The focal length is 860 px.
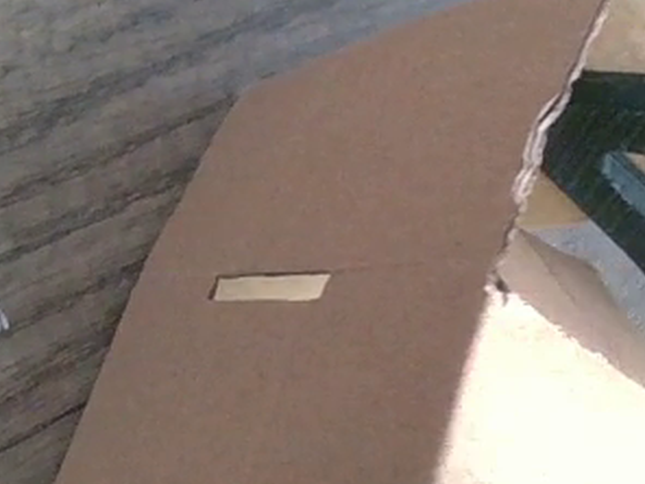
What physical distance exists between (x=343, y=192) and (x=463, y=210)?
0.090 ft

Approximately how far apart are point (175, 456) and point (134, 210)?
0.205 feet

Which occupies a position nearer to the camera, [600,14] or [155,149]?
[600,14]

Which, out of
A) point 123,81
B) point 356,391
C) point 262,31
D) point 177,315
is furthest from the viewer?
point 262,31

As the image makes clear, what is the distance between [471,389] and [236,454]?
0.125ft

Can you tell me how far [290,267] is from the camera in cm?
12.9

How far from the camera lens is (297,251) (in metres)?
0.131

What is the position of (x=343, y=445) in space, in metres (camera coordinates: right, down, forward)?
(0.002, 0.024, 0.100)

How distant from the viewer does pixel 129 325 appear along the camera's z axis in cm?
16.3

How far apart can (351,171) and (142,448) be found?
55mm

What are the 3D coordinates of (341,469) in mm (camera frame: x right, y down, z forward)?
(2, 27, 99)

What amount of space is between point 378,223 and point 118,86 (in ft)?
0.254

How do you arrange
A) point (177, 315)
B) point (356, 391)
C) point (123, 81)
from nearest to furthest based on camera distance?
point (356, 391)
point (177, 315)
point (123, 81)

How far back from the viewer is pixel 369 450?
0.097 m

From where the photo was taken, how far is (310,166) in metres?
0.143

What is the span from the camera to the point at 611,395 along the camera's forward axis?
110 millimetres

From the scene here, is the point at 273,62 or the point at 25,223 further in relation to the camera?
the point at 273,62

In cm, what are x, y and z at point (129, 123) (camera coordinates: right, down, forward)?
(-3.8, -2.3, 17.3)

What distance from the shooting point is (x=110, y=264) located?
16.9 centimetres

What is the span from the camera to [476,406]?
3.65 inches

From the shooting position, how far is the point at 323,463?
101 mm

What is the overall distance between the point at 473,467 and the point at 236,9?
0.128 meters

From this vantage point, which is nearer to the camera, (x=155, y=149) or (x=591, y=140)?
(x=591, y=140)
